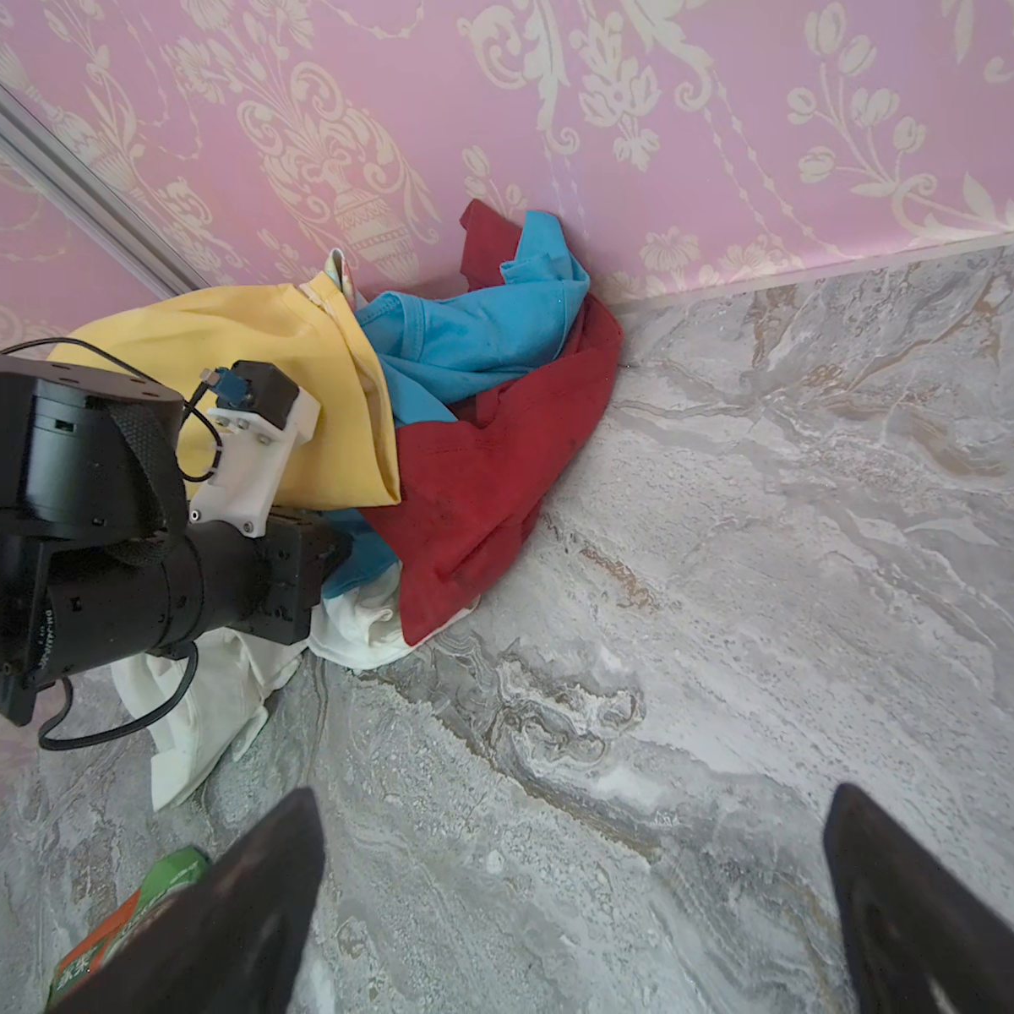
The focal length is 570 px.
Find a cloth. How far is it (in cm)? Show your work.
Position in the image: (482, 466)
Edges: (422, 422), (543, 496)
Size in pixels = sqrt((543 - 422)^2 + (496 - 422)^2) = 142 px
Actual size ≈ 9.4 cm
Distance = focal length * actual size / size in pixels = 570 * 9.4 / 142 = 37.7 cm
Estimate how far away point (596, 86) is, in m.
0.388
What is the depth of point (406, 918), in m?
0.304
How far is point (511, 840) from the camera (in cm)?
30.2
